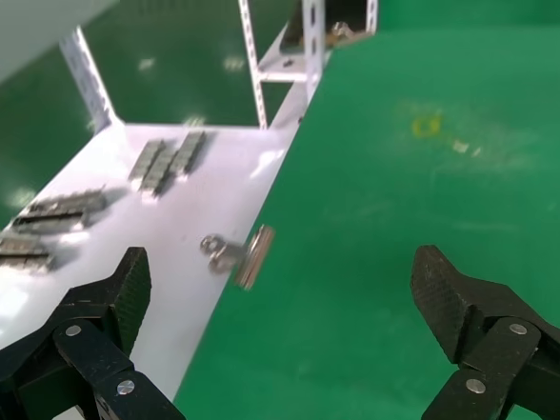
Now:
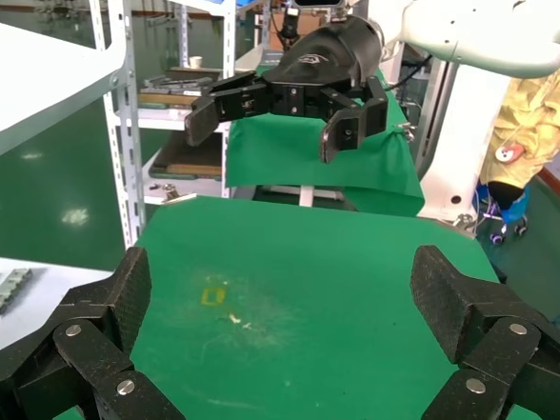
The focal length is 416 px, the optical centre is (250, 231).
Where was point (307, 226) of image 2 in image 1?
[525, 45]
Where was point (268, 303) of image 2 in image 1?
[498, 128]
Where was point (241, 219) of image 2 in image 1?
[438, 47]
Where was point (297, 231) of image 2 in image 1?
[514, 52]
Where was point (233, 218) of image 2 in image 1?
[429, 48]
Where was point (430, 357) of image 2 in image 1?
out of view
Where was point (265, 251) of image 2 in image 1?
[477, 77]
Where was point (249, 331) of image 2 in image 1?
[482, 157]
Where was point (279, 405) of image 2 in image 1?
[546, 227]
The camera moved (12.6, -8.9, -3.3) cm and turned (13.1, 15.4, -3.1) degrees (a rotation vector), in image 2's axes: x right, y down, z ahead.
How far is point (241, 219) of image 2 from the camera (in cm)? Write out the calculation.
Match in image 1: (438, 47)
Lens distortion: small
Corrected for the turn = (438, 47) rotated by (-13.1, -15.4, 3.1) degrees = (313, 168)
Parallax in x = 313 - 241 = 72 px
Pixels from centre = 313 - 250 = 63 px
Depth = (focal length × move right - pixels from centre × move ahead) / parallax = (416 × 12.6 - 63 × (-3.3)) / 72 = (5241.6 - (-207.9)) / 72 = 5449.5 / 72 = 75.7 cm
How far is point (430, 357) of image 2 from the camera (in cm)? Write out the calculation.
Match in image 1: out of view, so can't triangulate
Depth by eye ≈ 51.6 cm
